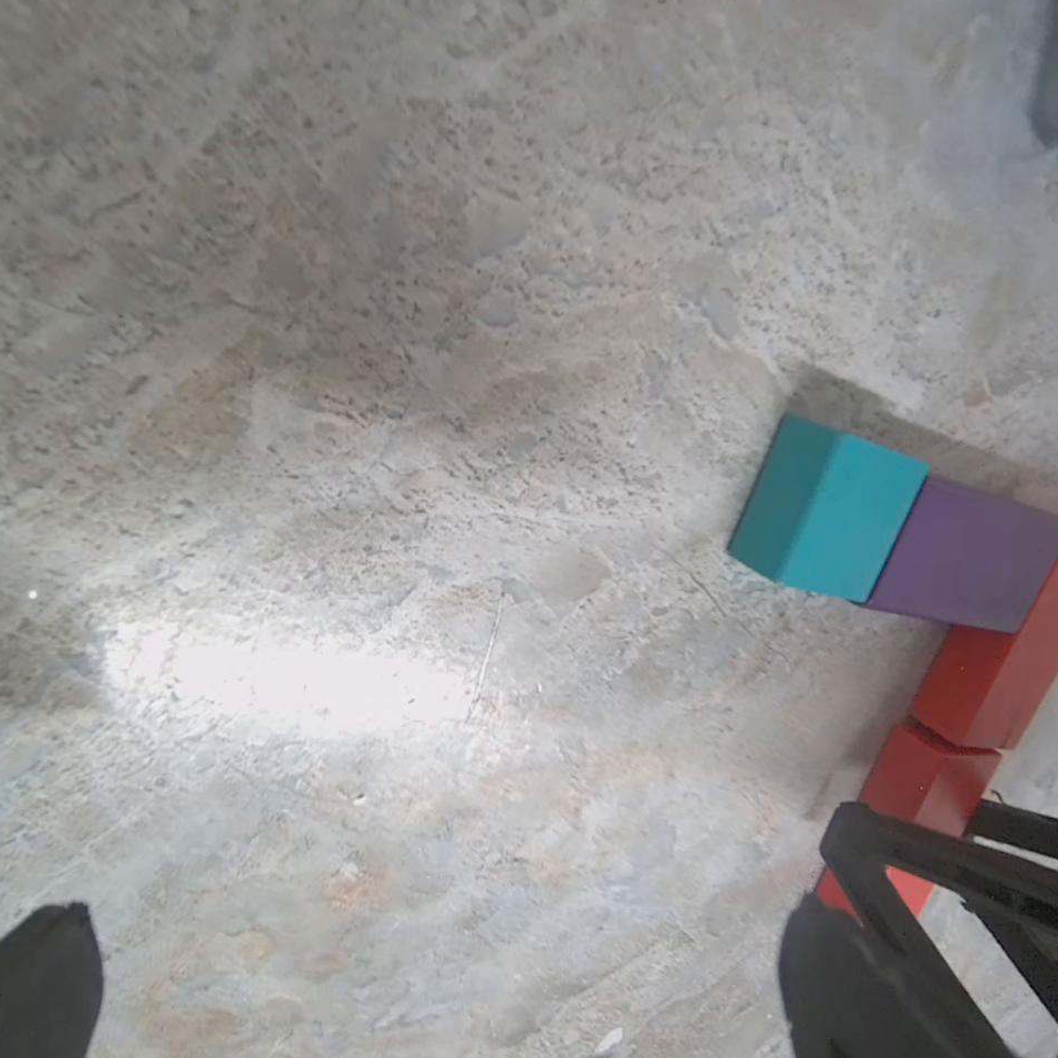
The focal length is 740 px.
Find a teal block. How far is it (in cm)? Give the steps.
Position in the image: (829, 517)
Edge pixels: (754, 482), (894, 542)
Span in the image = √((894 - 754)² + (542 - 482)²) = 152 px
True span ≈ 3.1 cm
Distance from the camera = focal length × true span / span in the image = 740 × 3.1 / 152 = 15.1 cm
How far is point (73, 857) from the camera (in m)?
0.12
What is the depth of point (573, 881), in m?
0.17
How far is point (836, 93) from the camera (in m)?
0.13
